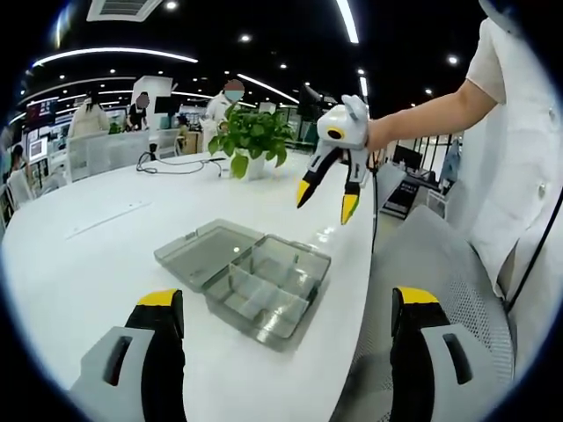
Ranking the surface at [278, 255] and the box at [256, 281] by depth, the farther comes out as the surface at [278, 255].
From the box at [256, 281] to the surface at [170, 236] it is 231 mm.
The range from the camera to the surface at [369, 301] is 265 mm.
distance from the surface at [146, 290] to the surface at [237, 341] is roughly 153 mm
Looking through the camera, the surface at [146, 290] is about 193 mm away.
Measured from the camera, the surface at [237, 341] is 169 mm away.
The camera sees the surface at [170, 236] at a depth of 321 mm.
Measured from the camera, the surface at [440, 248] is 209 mm away.
